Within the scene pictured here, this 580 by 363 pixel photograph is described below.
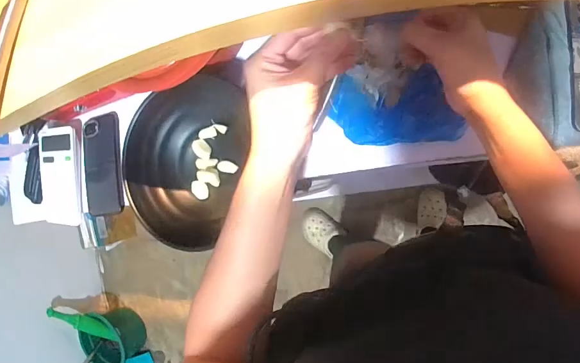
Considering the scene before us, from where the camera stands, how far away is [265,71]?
11.77 inches

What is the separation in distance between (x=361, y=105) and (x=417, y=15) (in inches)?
4.98

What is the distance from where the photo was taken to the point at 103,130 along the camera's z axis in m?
0.554

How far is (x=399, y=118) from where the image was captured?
387mm

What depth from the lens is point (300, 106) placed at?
292mm

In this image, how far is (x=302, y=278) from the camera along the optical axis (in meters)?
1.357

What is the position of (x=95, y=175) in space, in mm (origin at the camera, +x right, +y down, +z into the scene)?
(-302, -12, 556)

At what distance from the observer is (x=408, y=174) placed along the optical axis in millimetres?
1024

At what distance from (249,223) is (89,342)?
69.46 inches

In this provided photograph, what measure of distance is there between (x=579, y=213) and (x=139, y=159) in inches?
19.09

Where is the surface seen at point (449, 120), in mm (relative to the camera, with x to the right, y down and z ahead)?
(158, -62, 366)

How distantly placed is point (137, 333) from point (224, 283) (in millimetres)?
1608

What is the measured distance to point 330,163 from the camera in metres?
0.447

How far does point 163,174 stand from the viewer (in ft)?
1.628

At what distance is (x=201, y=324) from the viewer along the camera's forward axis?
33.0 cm

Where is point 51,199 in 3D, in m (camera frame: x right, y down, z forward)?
(-0.418, 0.025, 0.593)
